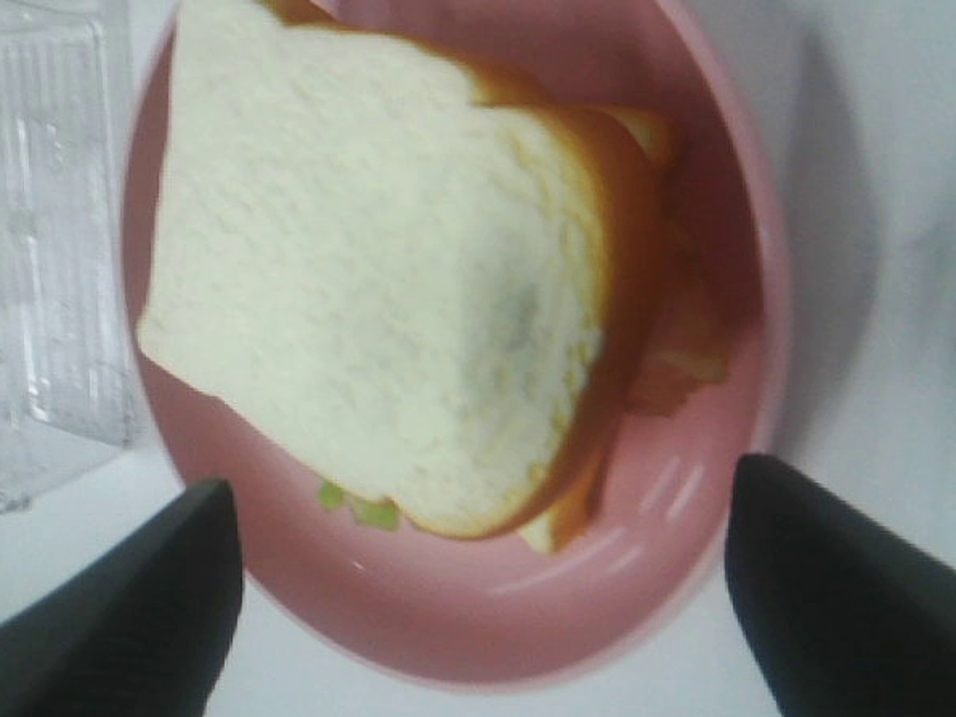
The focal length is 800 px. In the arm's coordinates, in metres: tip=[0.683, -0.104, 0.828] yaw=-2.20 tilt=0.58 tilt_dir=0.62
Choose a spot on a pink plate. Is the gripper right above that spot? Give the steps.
Pink plate: pixel (427, 607)
Spot straight below the gripper: (655, 387)
Error right in the image ≈ -0.060 m
Error up in the image ≈ -0.072 m
Image right, in the arm's axes = (cos(yaw), sin(yaw)) = (cos(-2.20), sin(-2.20)) = (-0.589, -0.808)
Image up, in the arm's axes = (-sin(yaw), cos(yaw)) = (0.808, -0.589)
Move = error right × image right + error up × image up = -0.060 × (-0.589, -0.808) + (-0.072) × (0.808, -0.589) = (-0.023, 0.091) m
New position = tip + move = (0.683, -0.104) + (-0.023, 0.091) = (0.660, -0.013) m
Distance to move = √((-0.023)² + 0.091²) = 0.094 m
Lined up (within 0.02 m)? 0.094 ≥ 0.02, so no
